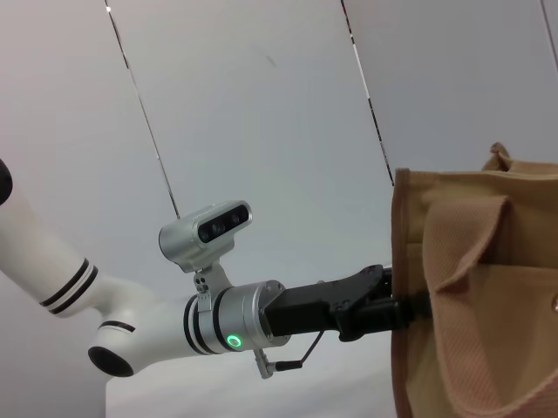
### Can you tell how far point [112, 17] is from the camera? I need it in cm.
Roughly 84.4 cm.

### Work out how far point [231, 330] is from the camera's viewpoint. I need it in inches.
Maybe 19.2 in.

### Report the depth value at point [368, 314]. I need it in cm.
42.6 cm from the camera.

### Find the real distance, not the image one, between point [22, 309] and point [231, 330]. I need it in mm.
Straight line: 463 mm.

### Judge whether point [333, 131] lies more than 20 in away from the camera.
yes

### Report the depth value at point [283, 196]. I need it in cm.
Its depth is about 93.3 cm.

